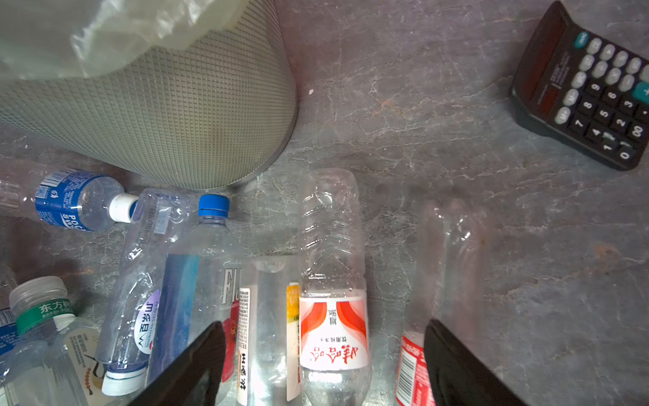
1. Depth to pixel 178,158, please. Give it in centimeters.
~21.3 centimeters
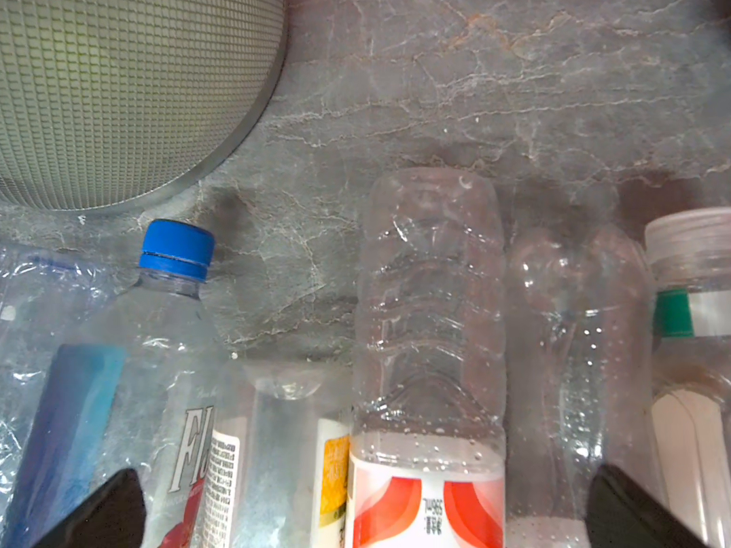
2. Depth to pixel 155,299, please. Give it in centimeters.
~20.5 centimeters
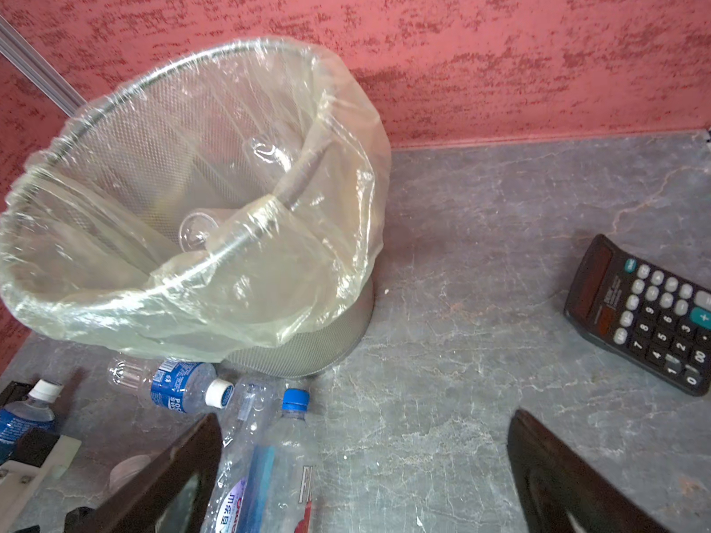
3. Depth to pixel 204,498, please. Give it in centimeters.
~9.0 centimeters
